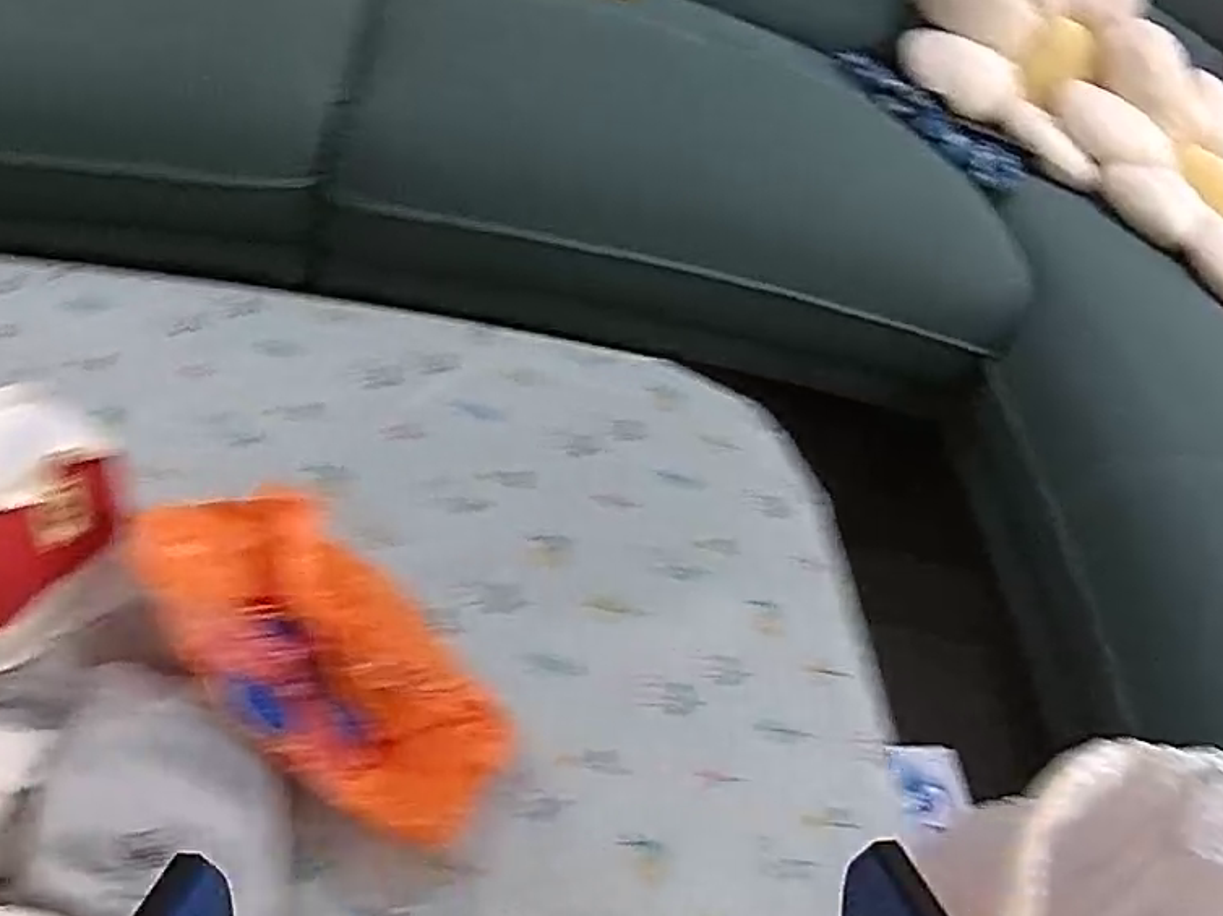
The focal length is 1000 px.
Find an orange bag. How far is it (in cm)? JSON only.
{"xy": [305, 644], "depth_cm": 34.4}
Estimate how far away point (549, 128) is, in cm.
79.1
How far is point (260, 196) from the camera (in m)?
0.770
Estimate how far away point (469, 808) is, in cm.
33.4
